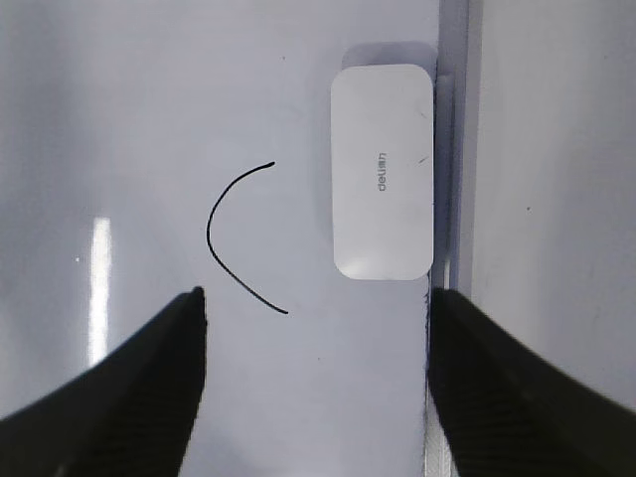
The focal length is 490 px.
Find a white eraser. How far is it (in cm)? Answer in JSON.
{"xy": [381, 103], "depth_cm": 28.9}
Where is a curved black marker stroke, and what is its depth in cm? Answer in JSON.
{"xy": [272, 163], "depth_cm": 33.1}
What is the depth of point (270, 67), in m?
0.327
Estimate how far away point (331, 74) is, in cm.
32.3
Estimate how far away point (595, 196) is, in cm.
31.1
